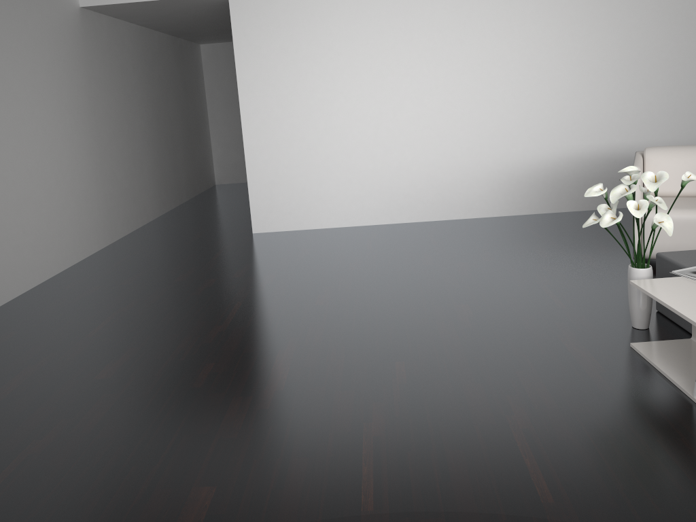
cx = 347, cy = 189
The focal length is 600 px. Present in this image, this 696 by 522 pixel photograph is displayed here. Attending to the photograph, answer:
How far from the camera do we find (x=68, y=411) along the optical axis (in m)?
2.55

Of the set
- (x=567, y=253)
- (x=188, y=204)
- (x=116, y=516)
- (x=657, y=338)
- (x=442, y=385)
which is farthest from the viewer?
(x=188, y=204)

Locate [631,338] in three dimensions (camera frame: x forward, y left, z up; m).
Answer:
(2.83, -1.34, -0.71)

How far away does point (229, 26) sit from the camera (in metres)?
7.67

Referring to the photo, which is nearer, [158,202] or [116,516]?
[116,516]

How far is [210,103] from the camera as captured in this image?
967cm

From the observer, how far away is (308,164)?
573cm

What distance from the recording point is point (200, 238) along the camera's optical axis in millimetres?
5818

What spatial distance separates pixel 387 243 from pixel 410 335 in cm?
197

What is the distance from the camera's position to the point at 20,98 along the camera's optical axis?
4.53m

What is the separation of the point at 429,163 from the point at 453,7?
56.9 inches

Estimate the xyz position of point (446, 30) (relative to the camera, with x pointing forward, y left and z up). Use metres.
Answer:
(5.49, -0.91, 1.45)

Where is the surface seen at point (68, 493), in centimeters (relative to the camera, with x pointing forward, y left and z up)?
(199, 93, -101)

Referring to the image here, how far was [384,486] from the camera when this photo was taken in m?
1.90

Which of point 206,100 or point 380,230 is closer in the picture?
point 380,230

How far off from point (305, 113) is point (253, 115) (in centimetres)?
50

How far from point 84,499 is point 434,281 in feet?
8.07

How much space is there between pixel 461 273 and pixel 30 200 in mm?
3270

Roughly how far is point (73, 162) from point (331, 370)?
3.59 meters

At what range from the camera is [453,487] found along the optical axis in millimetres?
1868

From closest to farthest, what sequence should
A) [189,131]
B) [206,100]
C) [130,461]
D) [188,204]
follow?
[130,461]
[188,204]
[189,131]
[206,100]

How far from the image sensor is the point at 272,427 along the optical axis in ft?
7.55

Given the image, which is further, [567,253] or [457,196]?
[457,196]
